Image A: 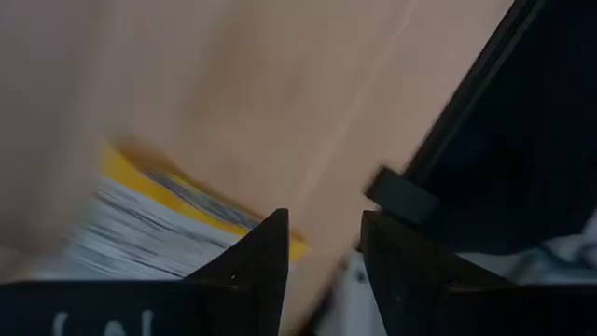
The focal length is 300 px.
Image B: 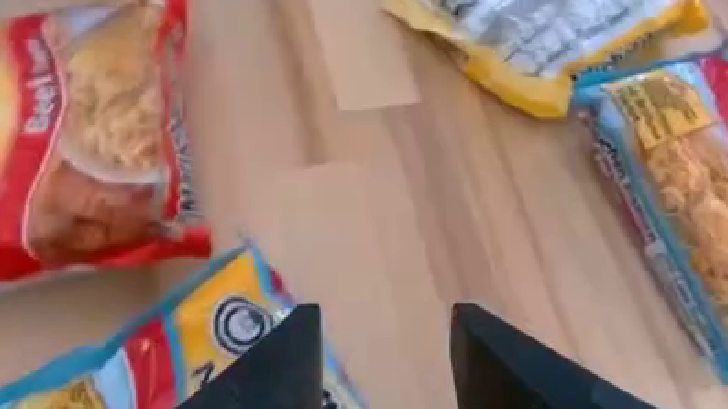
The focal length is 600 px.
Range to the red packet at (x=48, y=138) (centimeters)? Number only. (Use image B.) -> 21
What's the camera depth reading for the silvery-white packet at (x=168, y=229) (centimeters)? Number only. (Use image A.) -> 20
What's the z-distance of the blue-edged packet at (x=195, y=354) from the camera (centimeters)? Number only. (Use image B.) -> 19
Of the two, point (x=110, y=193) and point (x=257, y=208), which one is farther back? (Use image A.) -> point (x=257, y=208)
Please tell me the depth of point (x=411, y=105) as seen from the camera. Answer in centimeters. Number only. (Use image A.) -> 21
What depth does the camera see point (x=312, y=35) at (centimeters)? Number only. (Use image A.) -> 17
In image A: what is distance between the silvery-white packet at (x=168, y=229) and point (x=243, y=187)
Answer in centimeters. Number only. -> 6
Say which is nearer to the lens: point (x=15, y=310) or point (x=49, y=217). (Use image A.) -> point (x=15, y=310)
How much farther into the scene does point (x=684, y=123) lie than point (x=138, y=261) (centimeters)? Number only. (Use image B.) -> 4
